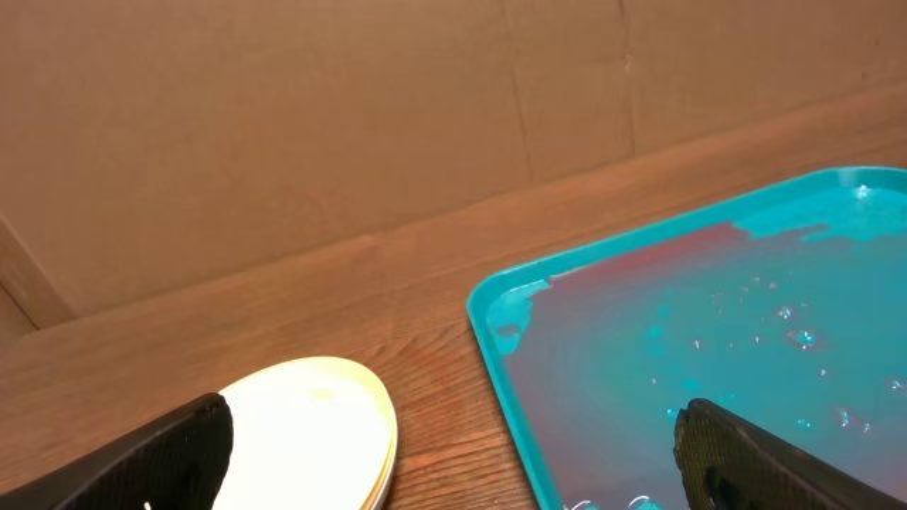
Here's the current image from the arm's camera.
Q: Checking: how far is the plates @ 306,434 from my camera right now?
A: roughly 328 mm
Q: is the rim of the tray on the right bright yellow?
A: no, it's teal
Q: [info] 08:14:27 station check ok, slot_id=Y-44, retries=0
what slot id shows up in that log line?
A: Y-44
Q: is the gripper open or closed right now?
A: the gripper is open, with its two dark fingers wide apart.
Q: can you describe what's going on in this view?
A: two dark gripper fingers reach in over a brown wood-look surface. a teal tray with a wet-looking reddish film and bubbles in it sits on the right, and a stack of pale plates is on the left. a plain brown panel stands behind them.
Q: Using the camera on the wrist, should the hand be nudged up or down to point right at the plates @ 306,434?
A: down
